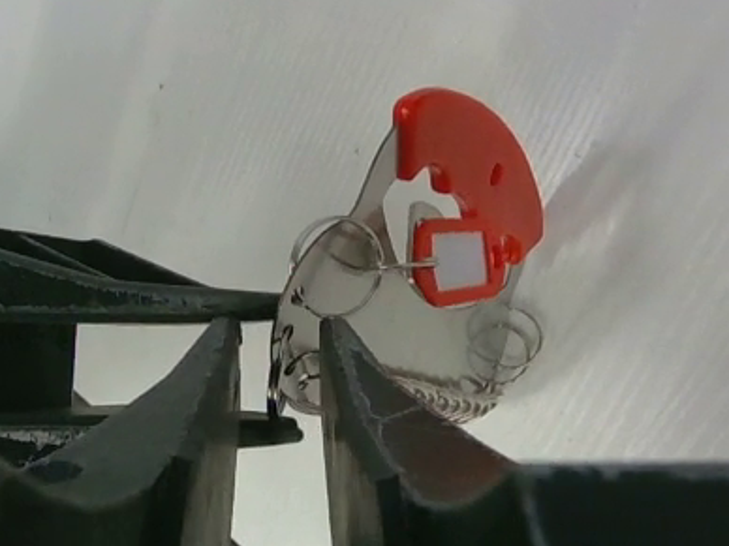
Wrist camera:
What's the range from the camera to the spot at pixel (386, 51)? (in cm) 29.3 centimeters
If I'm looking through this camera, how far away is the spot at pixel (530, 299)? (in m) 0.273 meters
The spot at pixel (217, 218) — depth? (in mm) 339 millimeters
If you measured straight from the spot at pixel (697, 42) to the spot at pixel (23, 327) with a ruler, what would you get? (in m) 0.222 meters
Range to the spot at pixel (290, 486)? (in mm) 329 millimeters
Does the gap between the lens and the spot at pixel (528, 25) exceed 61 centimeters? No
